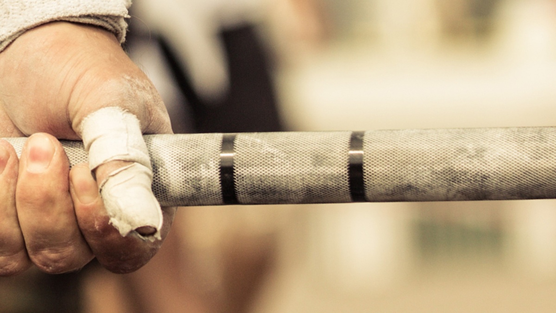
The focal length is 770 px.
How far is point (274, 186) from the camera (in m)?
0.309
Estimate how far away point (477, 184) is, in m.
0.298
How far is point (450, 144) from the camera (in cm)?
29.9
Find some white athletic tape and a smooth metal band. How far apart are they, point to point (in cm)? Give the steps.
White athletic tape: pixel (124, 180), depth ≈ 28.8 cm
Smooth metal band: pixel (228, 169), depth ≈ 31.0 cm
Gap in the image plane ≈ 3.7 cm
Depth gap = 31.0 - 28.8 = 2.2 cm
Distance = sqrt(gap in the image plane^2 + depth gap^2) = sqrt(3.7^2 + 2.2^2) = 4.3 cm
